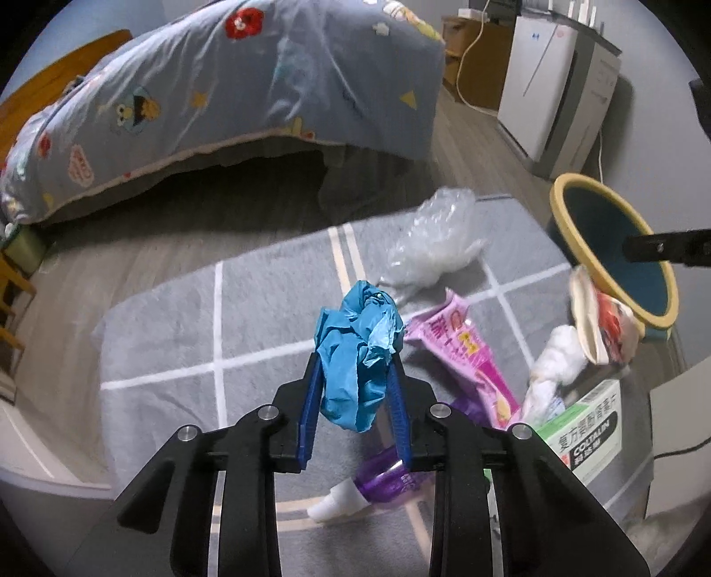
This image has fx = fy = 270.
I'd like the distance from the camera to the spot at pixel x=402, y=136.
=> 42.4 centimeters
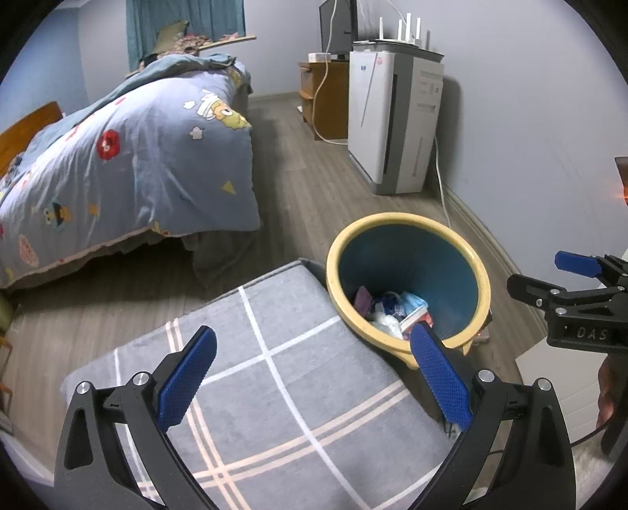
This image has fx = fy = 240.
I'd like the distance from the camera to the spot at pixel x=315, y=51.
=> 200.8 centimeters
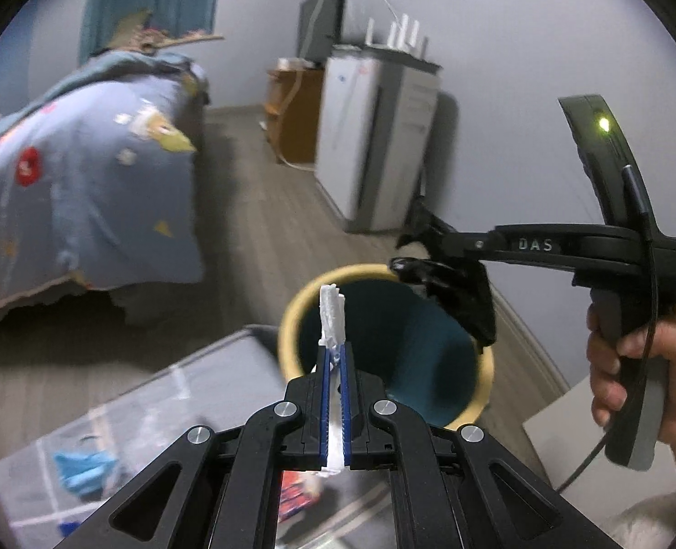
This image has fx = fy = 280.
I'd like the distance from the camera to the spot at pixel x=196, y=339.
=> 55.5 centimeters
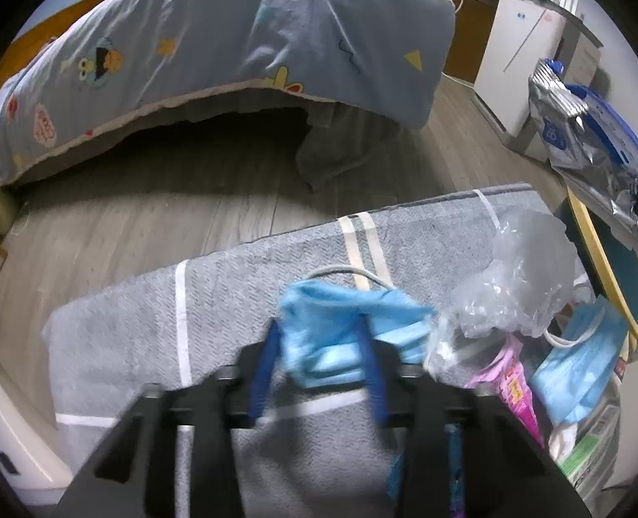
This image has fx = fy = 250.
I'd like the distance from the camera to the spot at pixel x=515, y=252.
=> 11.5 centimeters
